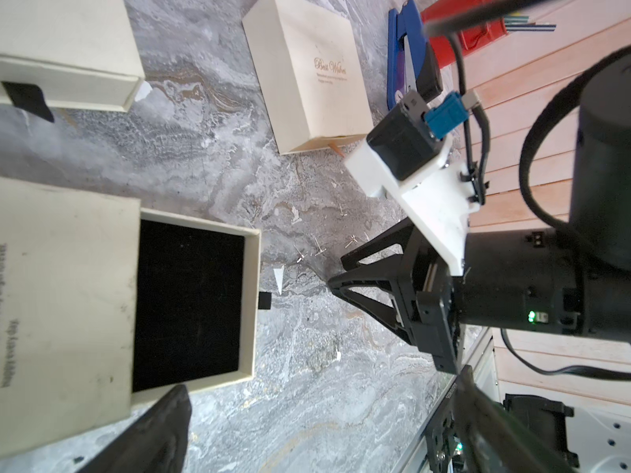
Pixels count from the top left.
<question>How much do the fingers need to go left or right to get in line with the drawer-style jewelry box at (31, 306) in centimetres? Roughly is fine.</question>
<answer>9 left</answer>
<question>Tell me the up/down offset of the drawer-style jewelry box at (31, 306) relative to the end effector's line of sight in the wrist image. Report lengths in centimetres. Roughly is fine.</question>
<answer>3 up</answer>
